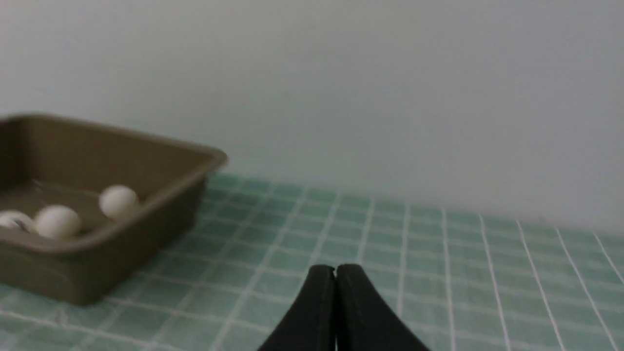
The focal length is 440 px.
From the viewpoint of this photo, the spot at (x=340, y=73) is 0.575 m away.
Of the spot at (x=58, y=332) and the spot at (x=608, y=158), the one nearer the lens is the spot at (x=58, y=332).
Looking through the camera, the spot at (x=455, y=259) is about 0.509 m away.
